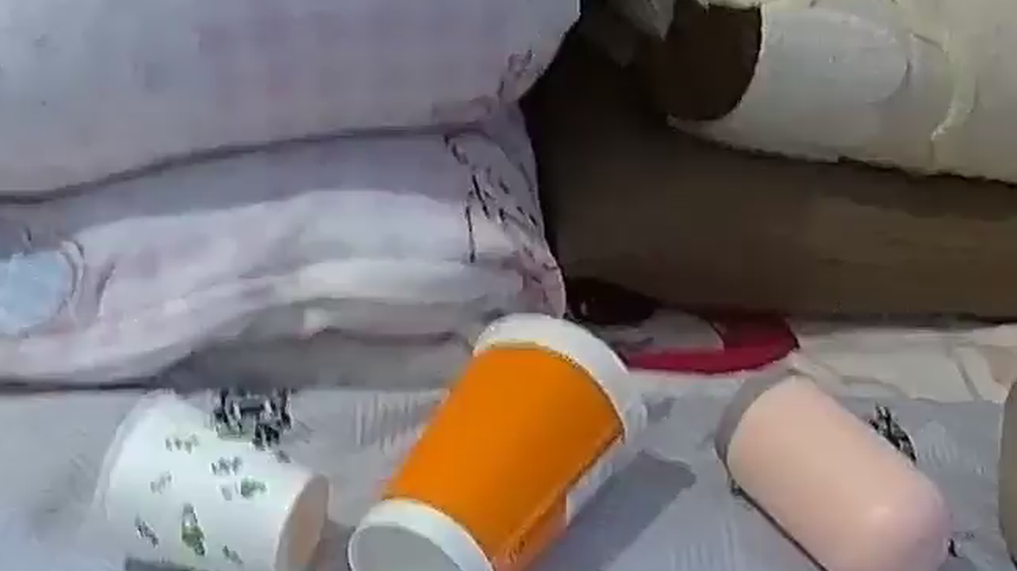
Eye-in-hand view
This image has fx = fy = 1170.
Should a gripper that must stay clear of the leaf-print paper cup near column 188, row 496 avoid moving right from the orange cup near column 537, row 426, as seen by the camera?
no

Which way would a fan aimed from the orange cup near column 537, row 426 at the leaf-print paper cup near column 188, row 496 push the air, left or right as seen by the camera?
left

